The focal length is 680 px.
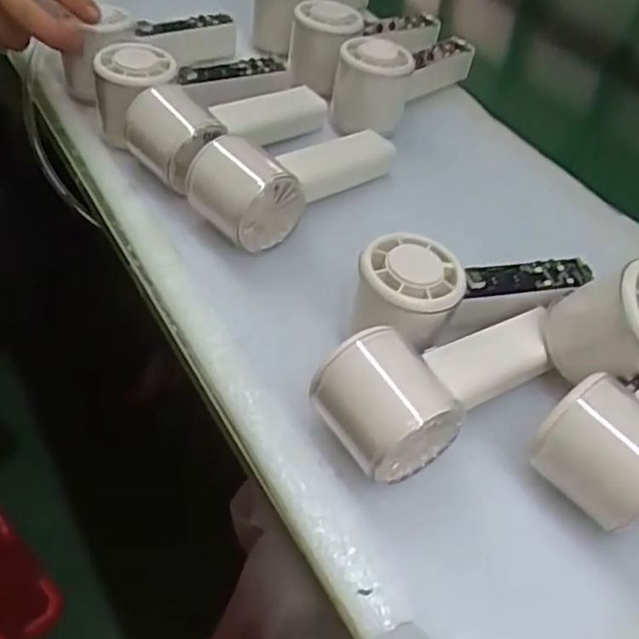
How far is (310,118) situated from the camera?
0.54 m

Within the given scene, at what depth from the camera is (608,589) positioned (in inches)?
11.89

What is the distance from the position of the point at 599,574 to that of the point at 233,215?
0.27m

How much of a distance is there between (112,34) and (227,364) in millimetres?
290

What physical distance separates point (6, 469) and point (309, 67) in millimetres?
1036

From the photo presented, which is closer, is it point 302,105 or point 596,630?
point 596,630

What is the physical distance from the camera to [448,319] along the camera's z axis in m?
0.37

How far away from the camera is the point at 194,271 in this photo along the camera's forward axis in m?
0.44

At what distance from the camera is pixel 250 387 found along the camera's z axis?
1.224ft

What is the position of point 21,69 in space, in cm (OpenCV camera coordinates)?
(-25.2, -21.2, 57.6)

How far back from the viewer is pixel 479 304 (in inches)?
14.86

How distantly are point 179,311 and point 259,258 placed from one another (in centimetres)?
6.4

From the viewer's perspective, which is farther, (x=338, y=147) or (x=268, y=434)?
(x=338, y=147)

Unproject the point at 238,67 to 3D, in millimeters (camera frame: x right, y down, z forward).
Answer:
(-64, -199, 539)

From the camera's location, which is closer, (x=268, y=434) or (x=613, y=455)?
(x=613, y=455)

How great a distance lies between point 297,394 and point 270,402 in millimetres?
15

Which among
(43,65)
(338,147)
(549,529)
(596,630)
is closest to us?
(596,630)

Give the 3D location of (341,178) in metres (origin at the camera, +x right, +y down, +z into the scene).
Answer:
(0.015, -0.098, 0.473)

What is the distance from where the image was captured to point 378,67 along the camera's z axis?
504 millimetres

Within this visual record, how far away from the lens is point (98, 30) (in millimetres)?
510

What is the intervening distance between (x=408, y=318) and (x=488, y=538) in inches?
4.35

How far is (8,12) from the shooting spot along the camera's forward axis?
19.07 inches

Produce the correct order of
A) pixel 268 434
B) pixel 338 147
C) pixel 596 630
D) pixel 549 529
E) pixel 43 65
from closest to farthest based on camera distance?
pixel 596 630 → pixel 549 529 → pixel 268 434 → pixel 338 147 → pixel 43 65
